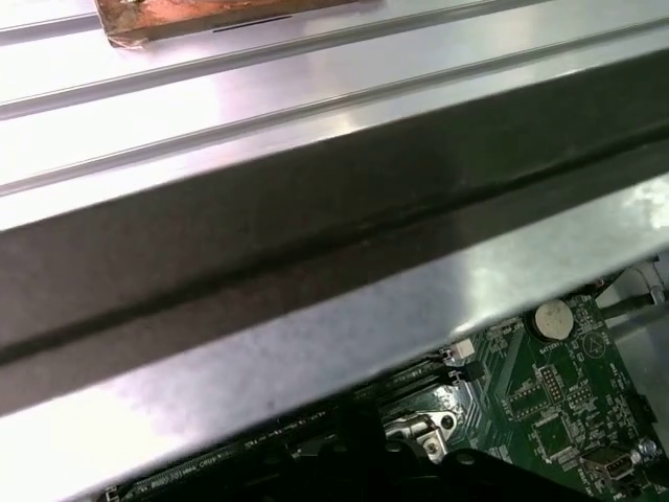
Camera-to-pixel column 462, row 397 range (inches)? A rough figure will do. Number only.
7

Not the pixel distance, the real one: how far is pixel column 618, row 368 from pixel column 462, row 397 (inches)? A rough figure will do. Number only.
3

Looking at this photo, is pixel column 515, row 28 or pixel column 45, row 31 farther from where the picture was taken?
pixel column 515, row 28

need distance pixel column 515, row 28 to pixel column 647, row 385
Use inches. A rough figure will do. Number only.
9

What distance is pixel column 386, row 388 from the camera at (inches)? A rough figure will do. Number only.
7

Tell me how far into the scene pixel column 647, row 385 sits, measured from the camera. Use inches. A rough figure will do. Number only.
8

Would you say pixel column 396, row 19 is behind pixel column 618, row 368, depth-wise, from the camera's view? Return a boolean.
True

